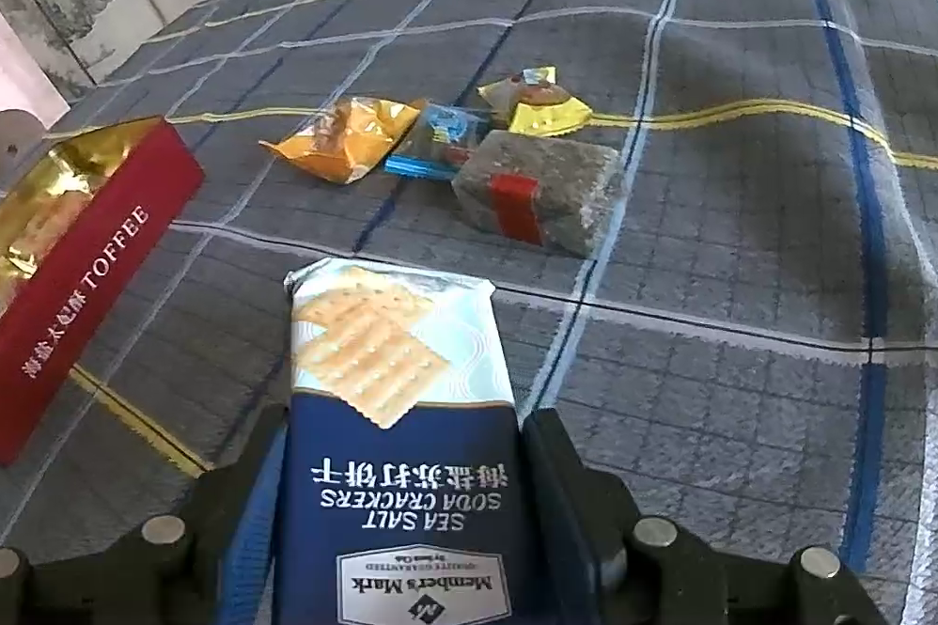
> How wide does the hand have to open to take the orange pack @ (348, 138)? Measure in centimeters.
About 6.5 centimeters across.
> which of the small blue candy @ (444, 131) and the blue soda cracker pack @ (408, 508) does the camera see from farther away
The small blue candy.
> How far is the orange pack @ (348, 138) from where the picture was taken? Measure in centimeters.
I'd estimate 26.4 centimeters.
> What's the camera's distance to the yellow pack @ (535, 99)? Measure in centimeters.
It's 25.1 centimeters away.
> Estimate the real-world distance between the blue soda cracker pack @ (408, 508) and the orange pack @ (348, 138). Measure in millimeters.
Estimated: 198 millimeters.
